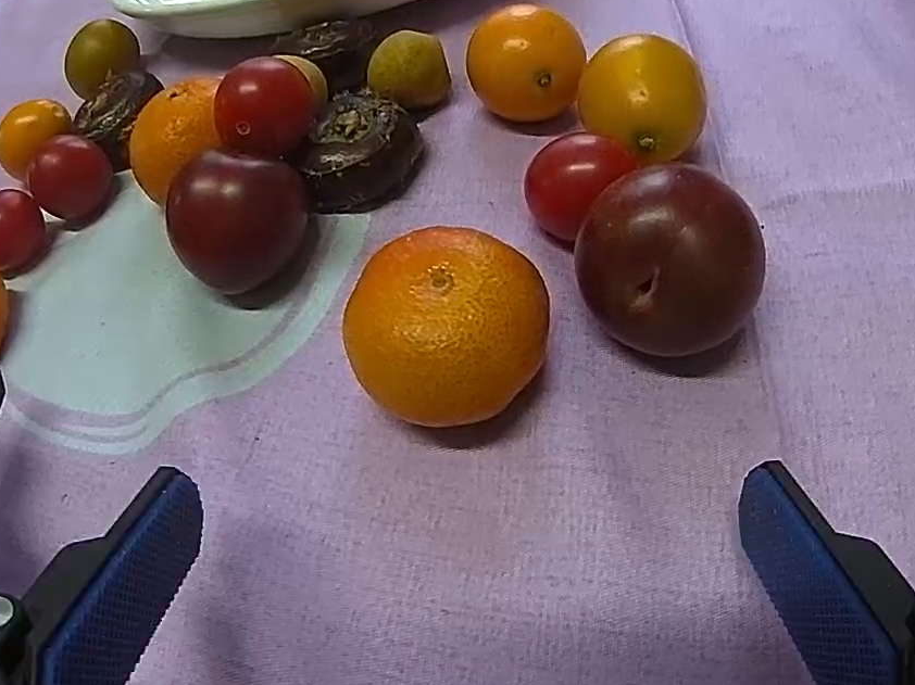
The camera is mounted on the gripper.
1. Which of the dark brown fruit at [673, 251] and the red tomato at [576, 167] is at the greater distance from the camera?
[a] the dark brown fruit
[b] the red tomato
b
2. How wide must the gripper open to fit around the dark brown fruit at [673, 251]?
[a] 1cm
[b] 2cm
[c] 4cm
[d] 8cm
c
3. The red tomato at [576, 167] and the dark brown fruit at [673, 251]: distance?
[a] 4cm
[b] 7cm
a
